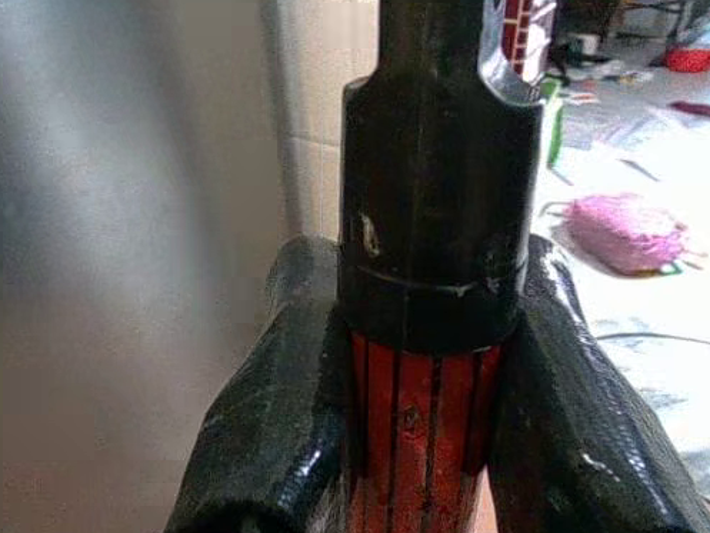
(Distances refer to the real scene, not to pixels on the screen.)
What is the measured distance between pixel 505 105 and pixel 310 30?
0.846 metres

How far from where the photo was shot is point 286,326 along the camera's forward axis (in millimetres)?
74

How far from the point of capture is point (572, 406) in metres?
0.060

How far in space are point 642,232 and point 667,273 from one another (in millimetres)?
150

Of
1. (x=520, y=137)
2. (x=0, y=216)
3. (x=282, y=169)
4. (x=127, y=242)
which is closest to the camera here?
(x=520, y=137)

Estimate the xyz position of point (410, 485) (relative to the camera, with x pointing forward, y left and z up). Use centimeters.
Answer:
(8.1, -0.8, -3.0)

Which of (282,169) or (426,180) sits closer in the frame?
(426,180)

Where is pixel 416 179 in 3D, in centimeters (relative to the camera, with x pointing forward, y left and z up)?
(6.0, -0.6, 0.9)

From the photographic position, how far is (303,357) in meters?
0.068

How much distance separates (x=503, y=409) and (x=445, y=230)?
0.98 inches

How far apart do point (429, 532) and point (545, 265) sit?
4.3 centimetres

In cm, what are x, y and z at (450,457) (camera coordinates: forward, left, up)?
(7.7, -1.3, -2.5)

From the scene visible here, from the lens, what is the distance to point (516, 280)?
67 mm

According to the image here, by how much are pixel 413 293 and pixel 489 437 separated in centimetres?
2.6

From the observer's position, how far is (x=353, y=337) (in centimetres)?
7.3

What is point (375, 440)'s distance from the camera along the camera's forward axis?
3.06 inches

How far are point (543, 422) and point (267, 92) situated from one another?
818 mm

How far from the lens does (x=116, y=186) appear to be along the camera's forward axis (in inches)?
24.19

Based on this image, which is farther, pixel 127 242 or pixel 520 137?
pixel 127 242

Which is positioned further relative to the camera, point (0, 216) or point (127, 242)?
point (127, 242)

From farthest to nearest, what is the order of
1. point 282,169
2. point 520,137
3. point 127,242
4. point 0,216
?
point 282,169, point 127,242, point 0,216, point 520,137

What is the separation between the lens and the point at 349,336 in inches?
2.92

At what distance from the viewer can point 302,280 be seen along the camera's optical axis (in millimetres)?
83
